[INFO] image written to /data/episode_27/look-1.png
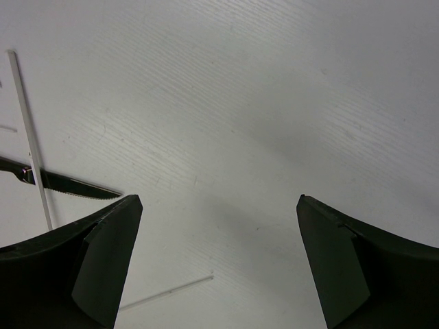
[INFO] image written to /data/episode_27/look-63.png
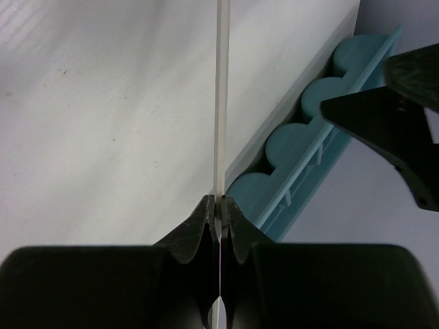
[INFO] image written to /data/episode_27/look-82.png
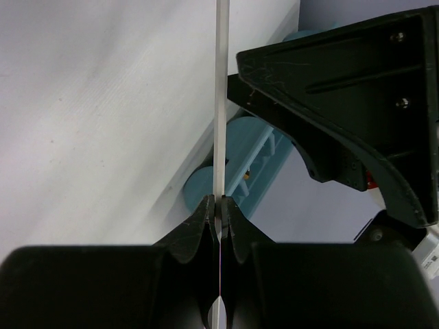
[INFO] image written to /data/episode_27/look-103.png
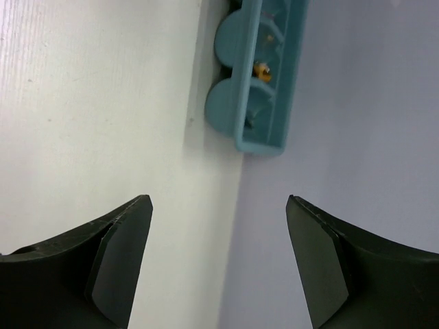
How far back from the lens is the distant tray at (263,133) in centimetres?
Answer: 69.3
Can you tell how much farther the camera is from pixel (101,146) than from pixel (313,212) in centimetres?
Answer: 21.3
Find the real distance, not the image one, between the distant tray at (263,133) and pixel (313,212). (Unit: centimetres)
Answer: 59.4
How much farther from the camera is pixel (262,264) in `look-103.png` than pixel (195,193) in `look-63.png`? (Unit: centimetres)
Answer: 30.1
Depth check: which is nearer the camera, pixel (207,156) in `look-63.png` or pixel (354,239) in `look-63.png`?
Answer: pixel (207,156) in `look-63.png`
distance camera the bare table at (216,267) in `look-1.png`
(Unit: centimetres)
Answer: 26.5
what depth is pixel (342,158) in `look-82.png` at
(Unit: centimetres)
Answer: 20.4
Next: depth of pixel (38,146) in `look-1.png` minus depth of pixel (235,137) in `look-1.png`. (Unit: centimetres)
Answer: 4.8
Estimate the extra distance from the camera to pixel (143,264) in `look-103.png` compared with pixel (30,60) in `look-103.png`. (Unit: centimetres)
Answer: 18.1
